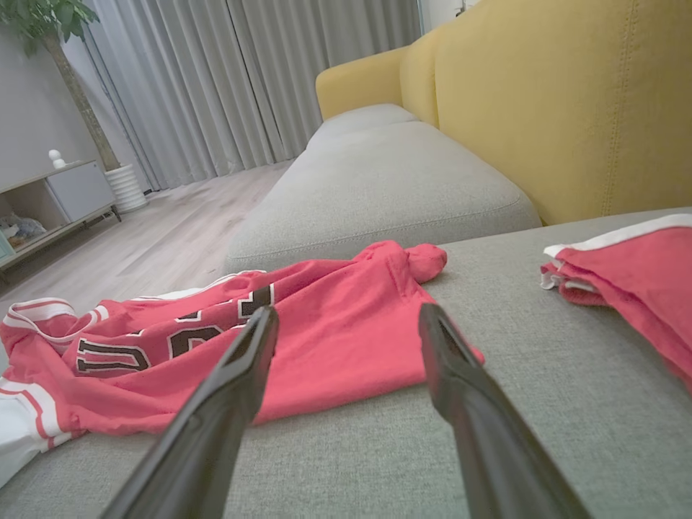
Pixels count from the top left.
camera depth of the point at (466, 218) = 56.1 centimetres
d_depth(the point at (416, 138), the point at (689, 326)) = 88.0 centimetres
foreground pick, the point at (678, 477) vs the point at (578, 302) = The point at (678, 477)
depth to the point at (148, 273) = 161.9 centimetres
